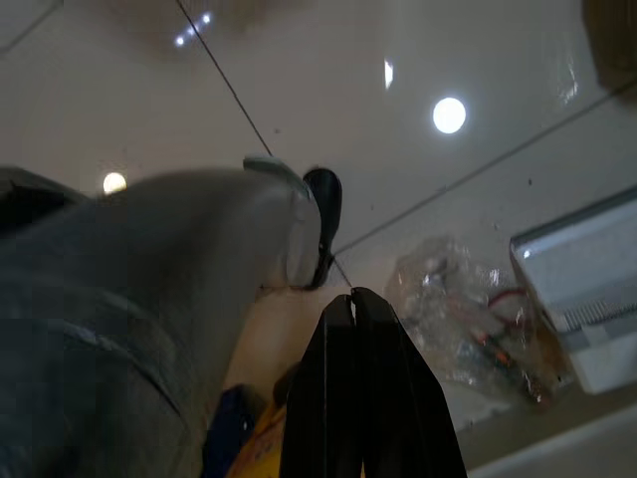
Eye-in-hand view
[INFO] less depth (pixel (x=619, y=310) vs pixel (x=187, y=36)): pixel (x=619, y=310)
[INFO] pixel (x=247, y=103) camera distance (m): 0.637
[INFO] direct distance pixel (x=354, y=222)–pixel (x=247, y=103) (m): 0.258
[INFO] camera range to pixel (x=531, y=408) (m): 0.618
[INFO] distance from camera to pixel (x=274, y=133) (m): 0.646
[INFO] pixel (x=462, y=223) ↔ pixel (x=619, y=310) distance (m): 0.224
